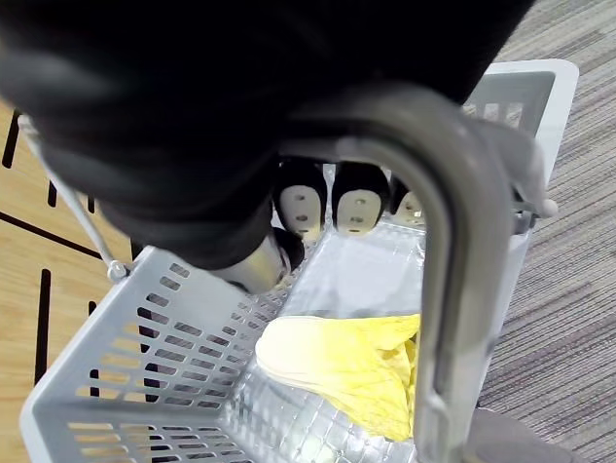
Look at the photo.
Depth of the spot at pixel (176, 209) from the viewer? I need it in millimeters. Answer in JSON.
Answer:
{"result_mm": 61}
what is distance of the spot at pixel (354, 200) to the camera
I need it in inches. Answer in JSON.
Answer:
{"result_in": 3.9}
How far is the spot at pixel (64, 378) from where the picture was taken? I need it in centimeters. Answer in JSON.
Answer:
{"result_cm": 22.2}
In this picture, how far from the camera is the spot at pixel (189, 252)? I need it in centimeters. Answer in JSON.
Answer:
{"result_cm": 7.4}
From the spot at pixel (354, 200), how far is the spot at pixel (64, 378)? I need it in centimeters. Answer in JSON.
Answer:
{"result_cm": 27.4}
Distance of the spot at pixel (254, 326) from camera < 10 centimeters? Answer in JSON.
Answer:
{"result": false}
